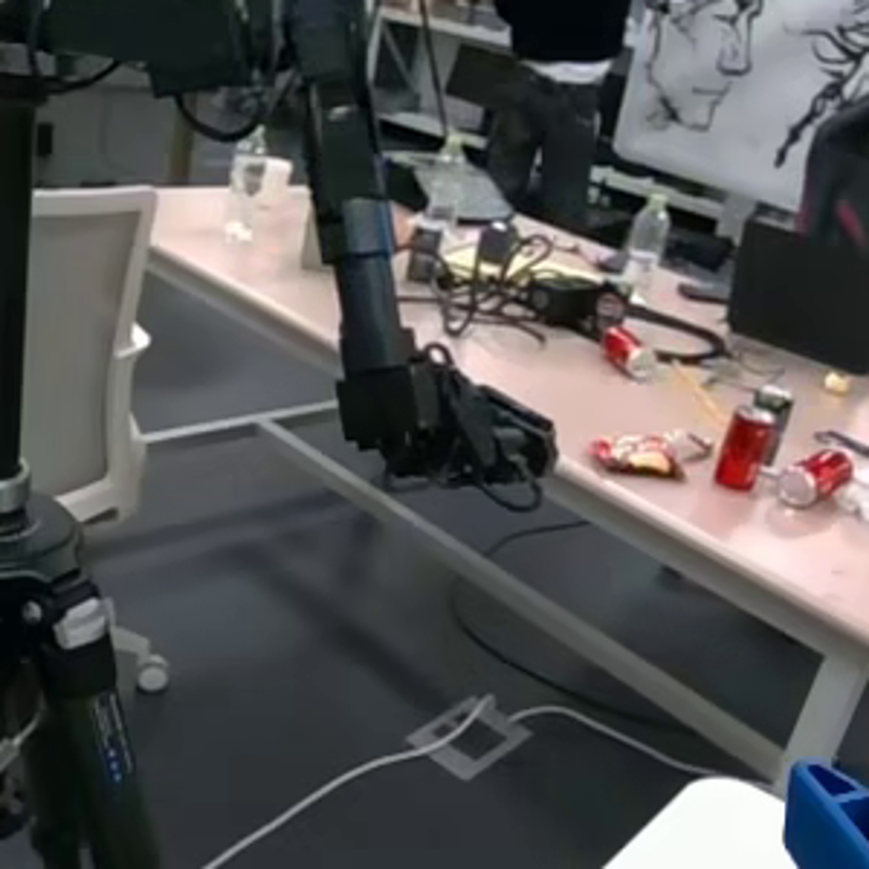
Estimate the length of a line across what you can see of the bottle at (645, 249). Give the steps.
Real span ≈ 18.9 cm
Endpoints: (637, 290), (657, 194)
Span in pixels = √((657 - 637)² + (290 - 194)²) = 98 px
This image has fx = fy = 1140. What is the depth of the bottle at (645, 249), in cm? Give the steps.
Depth = focal length · real span / span in pixels = 1140 · 18.9 / 98 = 219.9 cm
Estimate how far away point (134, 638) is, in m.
2.081
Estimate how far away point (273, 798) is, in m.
1.879
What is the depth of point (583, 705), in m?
2.235
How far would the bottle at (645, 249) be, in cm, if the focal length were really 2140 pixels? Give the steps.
Depth = focal length · real span / span in pixels = 2140 · 18.9 / 98 = 412.7 cm
